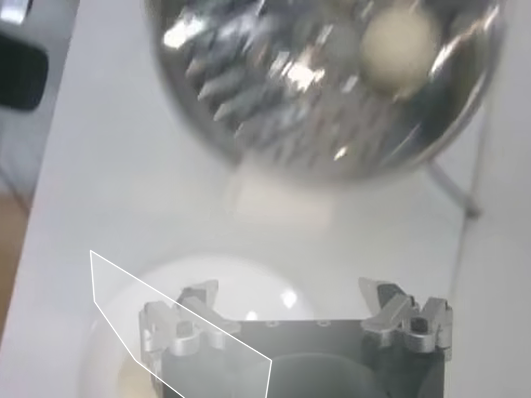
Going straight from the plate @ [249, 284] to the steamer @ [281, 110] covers twenty-three centimetres.
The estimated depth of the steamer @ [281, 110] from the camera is thirty-five centimetres.
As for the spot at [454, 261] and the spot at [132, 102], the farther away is the spot at [454, 261].
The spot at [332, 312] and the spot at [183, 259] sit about twenty-two centimetres from each other.
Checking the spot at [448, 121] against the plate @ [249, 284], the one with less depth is the spot at [448, 121].
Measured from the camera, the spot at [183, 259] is forty-five centimetres away.
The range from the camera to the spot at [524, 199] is fifty-six centimetres.
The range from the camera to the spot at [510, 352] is forty-two centimetres.
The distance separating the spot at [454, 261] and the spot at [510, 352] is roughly fifteen centimetres.
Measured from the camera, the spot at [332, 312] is fifty centimetres away.
